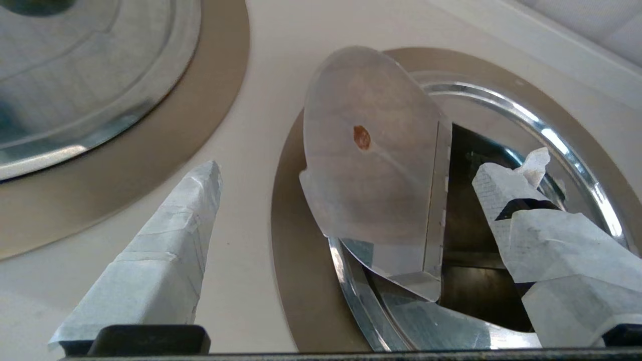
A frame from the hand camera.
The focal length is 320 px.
In the real scene, the point at (604, 19) and the point at (405, 40) are separated by 7.7 in, point to point.
Judging by eye, the point at (570, 27) is 12.1 in from the camera.
The direct distance between the point at (499, 76) and the point at (29, 40) works out to 12.9 in.
In camera coordinates, the point at (405, 40) has a depth of 10.4 in.
A straight line from the point at (570, 27) to the point at (129, 223) would be 15.8 in long.
